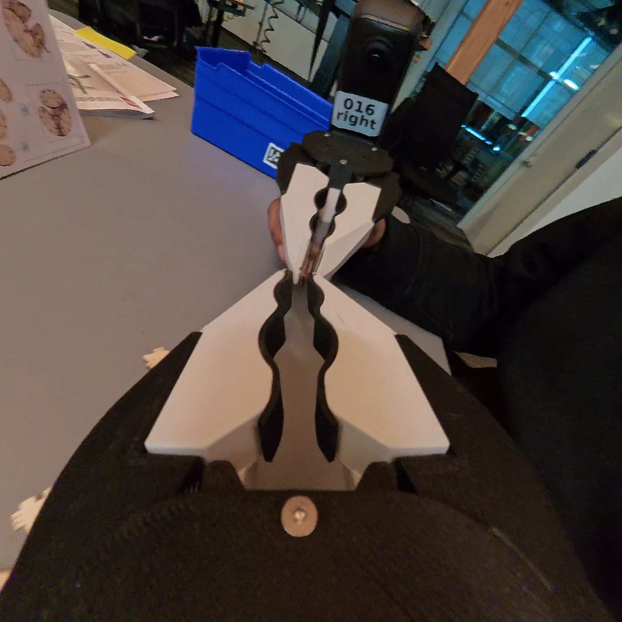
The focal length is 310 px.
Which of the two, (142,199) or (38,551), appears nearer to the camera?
(38,551)

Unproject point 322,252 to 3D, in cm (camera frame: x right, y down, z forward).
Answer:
(0.6, -3.3, 17.1)

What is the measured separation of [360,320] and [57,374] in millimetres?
169

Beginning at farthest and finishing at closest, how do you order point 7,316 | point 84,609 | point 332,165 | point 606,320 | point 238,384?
point 606,320
point 332,165
point 7,316
point 238,384
point 84,609

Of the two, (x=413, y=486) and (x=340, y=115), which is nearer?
(x=413, y=486)

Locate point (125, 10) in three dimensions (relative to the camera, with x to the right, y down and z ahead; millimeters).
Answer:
(-1039, -1692, 1682)

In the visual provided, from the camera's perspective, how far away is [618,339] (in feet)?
0.851

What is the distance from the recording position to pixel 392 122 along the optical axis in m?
2.359

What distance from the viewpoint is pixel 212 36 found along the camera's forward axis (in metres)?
3.900

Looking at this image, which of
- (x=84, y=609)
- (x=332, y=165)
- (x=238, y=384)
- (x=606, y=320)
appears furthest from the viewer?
(x=606, y=320)

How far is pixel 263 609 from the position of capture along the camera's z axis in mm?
42

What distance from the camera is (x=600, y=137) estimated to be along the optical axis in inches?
102.80

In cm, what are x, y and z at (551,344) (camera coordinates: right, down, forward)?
(23.1, 3.2, 30.3)

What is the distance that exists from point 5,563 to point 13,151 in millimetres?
281

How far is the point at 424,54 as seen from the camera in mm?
4816

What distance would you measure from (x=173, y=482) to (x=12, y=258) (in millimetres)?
227

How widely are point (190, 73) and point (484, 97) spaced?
4.326 meters

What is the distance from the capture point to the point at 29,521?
4.92 inches

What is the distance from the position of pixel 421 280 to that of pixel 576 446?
198 mm

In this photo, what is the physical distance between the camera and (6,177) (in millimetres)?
237

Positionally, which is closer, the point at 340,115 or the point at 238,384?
the point at 238,384

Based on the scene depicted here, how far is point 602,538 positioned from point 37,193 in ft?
1.602

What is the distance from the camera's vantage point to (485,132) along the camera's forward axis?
4.527 metres
